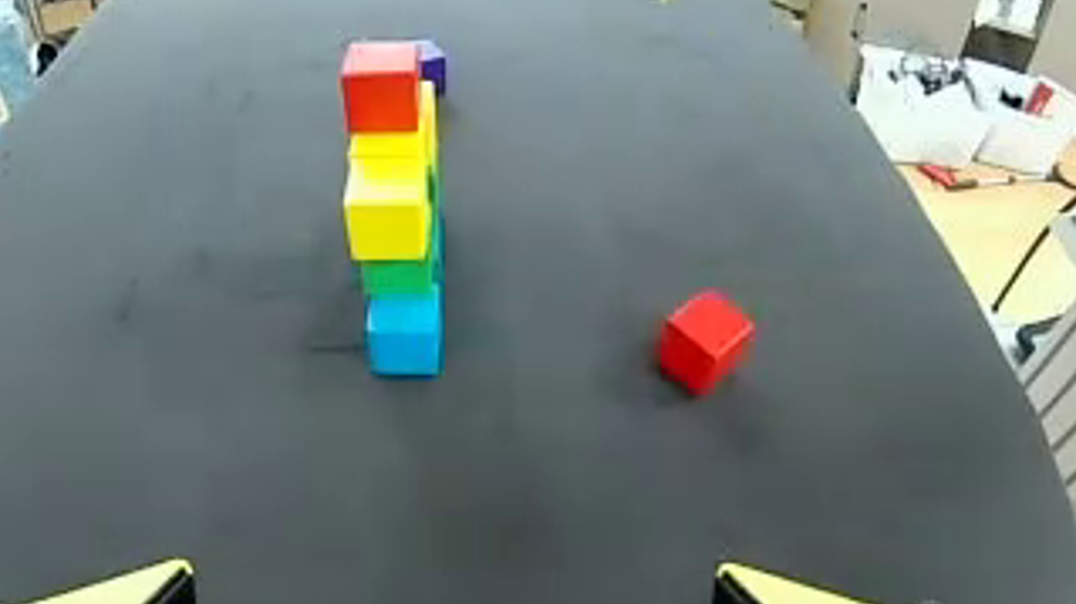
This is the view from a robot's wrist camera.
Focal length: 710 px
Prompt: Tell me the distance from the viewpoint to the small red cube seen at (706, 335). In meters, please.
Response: About 0.307m from the camera.

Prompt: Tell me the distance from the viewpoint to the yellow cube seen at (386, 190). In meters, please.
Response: About 0.277m from the camera.

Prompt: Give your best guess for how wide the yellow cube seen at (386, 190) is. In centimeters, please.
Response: 3.3cm

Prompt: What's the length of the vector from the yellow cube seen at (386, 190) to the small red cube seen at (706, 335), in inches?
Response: approx 6.1in

